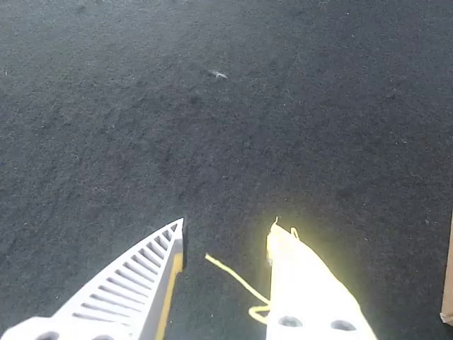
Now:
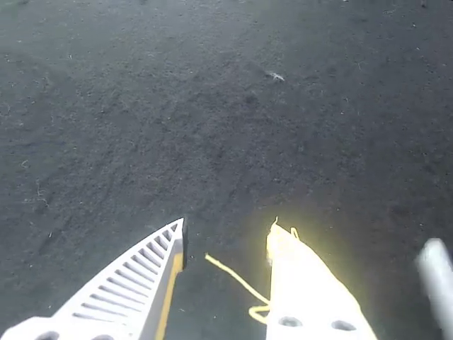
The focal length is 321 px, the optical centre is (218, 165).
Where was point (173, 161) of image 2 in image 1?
[120, 169]
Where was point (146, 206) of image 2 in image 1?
[95, 219]
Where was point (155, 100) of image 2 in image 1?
[98, 109]
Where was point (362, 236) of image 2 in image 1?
[310, 222]
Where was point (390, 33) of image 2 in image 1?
[326, 23]
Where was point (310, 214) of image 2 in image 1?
[259, 207]
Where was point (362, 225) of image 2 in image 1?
[310, 211]
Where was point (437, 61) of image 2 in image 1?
[371, 46]
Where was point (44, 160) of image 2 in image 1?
out of view
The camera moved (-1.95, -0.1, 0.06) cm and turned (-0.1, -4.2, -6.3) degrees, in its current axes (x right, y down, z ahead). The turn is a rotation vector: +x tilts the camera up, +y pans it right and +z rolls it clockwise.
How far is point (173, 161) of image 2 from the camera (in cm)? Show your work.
Match in image 1: (120, 169)
Lens distortion: small
With the camera's turn undone = (120, 169) rotated by (0.1, 4.2, 6.3) degrees = (145, 159)
Shift in x = 145 - 173 = -28 px
Pixels from centre = 145 - 218 = -73 px
Depth = (focal length * move right - pixels from centre * move ahead) / shift = (321 * (-1.95) - (-73) * 0.06) / (-28) = (-625.95 - (-4.38)) / (-28) = -621.57 / (-28) = 22.2 cm
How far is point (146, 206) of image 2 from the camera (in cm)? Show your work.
Match in image 1: (95, 219)
Lens distortion: small
With the camera's turn undone = (95, 219) rotated by (0.1, 4.2, 6.3) degrees = (116, 205)
Shift in x = 116 - 146 = -30 px
Pixels from centre = 116 - 218 = -102 px
Depth = (focal length * move right - pixels from centre * move ahead) / shift = (321 * (-1.95) - (-102) * 0.06) / (-30) = (-625.95 - (-6.12)) / (-30) = -619.83 / (-30) = 20.7 cm
